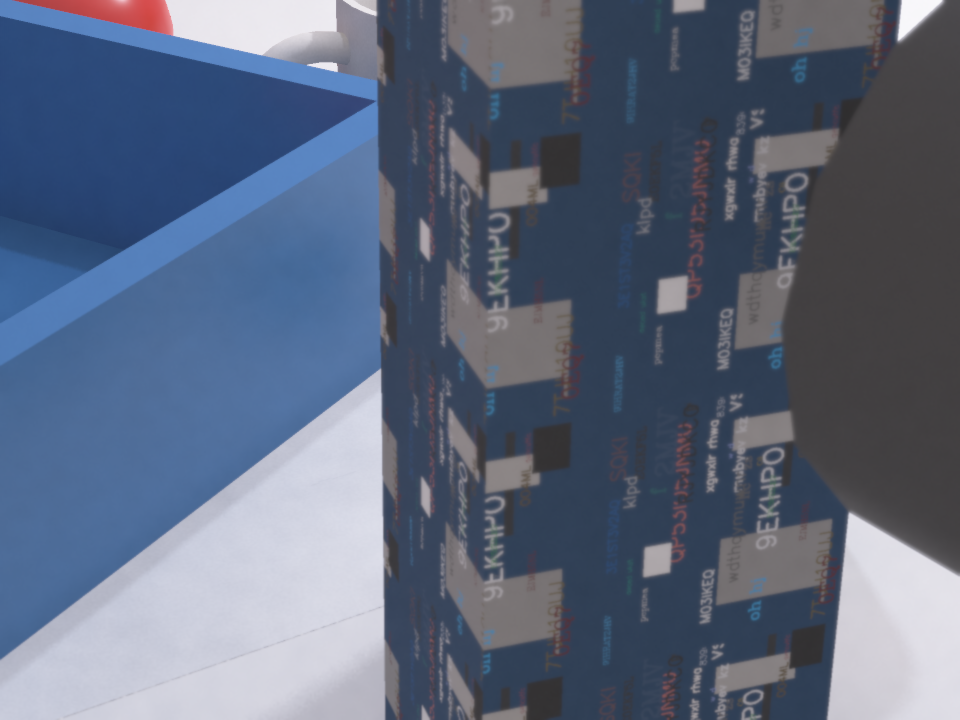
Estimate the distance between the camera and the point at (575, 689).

43.5 cm

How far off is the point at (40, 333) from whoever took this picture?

51.7 cm

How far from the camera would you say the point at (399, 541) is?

47.1 cm

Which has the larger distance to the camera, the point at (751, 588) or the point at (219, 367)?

the point at (219, 367)

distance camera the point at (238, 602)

55.3 cm

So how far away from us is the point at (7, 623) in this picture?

52.9 cm

